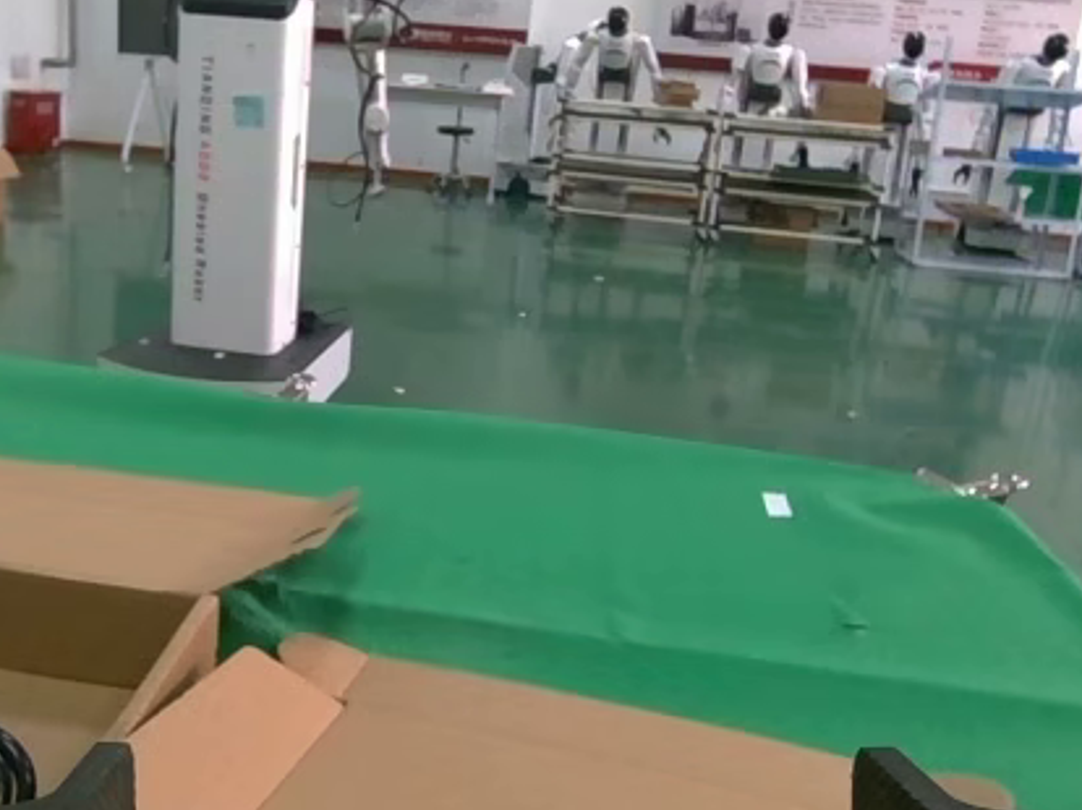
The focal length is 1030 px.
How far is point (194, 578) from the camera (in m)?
0.48
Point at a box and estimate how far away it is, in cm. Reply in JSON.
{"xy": [842, 103], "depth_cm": 618.3}
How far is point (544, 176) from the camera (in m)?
6.75
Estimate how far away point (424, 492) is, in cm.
68.3
